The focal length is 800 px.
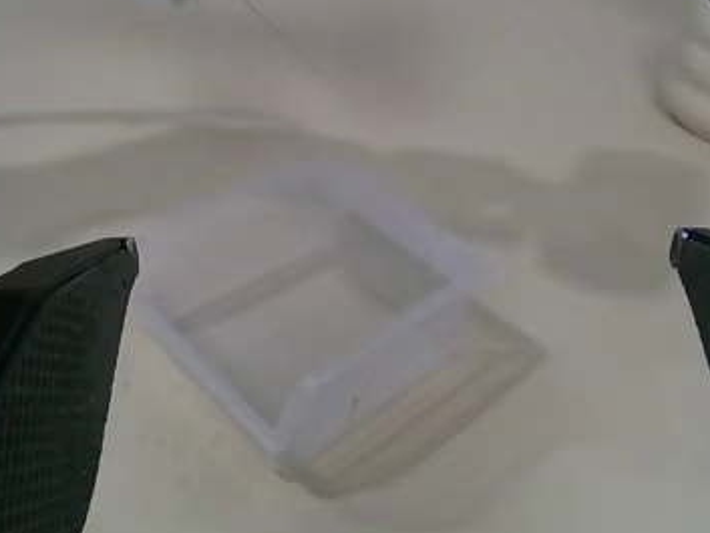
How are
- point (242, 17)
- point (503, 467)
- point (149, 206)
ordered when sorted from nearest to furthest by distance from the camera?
point (503, 467) < point (149, 206) < point (242, 17)

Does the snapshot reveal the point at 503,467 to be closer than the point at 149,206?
Yes

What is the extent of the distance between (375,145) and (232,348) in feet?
0.598

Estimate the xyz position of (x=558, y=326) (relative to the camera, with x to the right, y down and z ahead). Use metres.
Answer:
(0.089, 0.026, 0.353)

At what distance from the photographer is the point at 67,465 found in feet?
0.262

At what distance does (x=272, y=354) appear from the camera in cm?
32.5

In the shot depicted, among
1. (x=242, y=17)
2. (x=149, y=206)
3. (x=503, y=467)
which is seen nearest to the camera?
(x=503, y=467)

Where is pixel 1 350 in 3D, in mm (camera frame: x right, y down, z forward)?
(-30, 7, 69)

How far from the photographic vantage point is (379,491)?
28.2 centimetres

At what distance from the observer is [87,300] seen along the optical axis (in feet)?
0.282

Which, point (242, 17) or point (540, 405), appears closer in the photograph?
point (540, 405)

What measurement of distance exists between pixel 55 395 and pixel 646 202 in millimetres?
413

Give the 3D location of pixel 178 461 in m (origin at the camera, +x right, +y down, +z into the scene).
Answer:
(-0.062, 0.068, 0.283)

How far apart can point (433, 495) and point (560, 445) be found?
0.055 metres

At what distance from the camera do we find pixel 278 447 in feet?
0.961

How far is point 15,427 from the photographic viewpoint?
68 mm

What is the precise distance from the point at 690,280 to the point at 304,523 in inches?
7.76

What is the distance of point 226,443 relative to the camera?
11.48 inches

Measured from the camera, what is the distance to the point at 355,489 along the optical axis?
28.1cm

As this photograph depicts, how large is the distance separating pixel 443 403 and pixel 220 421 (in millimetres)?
86

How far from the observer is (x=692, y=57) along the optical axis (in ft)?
1.645

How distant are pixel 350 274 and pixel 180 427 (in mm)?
110
